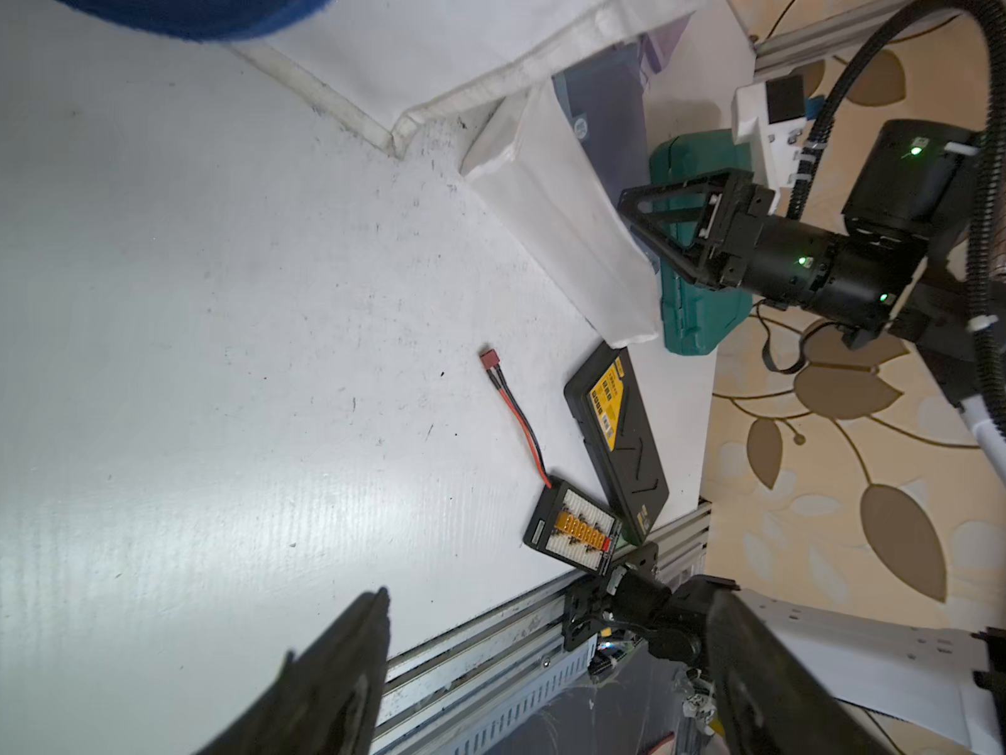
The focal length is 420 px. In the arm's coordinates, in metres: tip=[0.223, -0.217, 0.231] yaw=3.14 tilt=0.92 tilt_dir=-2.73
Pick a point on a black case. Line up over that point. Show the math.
Black case: pixel (629, 467)
Going straight down, the gripper lands at: (248, 436)
Offset right in the image ≈ 0.348 m
Offset up in the image ≈ -0.105 m
Image right, in the arm's axes = (cos(yaw), sin(yaw)) = (cos(3.14), sin(3.14)) = (-1.000, 0.002)
Image up, in the arm's axes = (-sin(yaw), cos(yaw)) = (-0.002, -1.000)
Move = offset right × image right + offset up × image up = 0.348 × (-1.000, 0.002) + (-0.105) × (-0.002, -1.000) = (-0.348, 0.106) m
Goal = tip + move = (0.223, -0.217) + (-0.348, 0.106) = (-0.125, -0.111) m
Distance to move = √((-0.348)² + 0.106²) = 0.364 m
Lined up to begin with (within 0.02 m)? 0.364 ≥ 0.02, so no
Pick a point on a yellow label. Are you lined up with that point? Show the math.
Yellow label: pixel (608, 391)
Going straight down, the gripper lands at: (248, 436)
Offset right in the image ≈ 0.302 m
Offset up in the image ≈ -0.016 m (measured parallel to the ground, though from here the point appears above the landing spot)
Image right, in the arm's axes = (cos(yaw), sin(yaw)) = (cos(3.14), sin(3.14)) = (-1.000, 0.002)
Image up, in the arm's axes = (-sin(yaw), cos(yaw)) = (-0.002, -1.000)
Move = offset right × image right + offset up × image up = 0.302 × (-1.000, 0.002) + (-0.016) × (-0.002, -1.000) = (-0.302, 0.017) m
Goal = tip + move = (0.223, -0.217) + (-0.302, 0.017) = (-0.079, -0.200) m
Distance to move = √((-0.302)² + 0.017²) = 0.302 m
Lined up (within 0.02 m)? 0.302 ≥ 0.02, so no
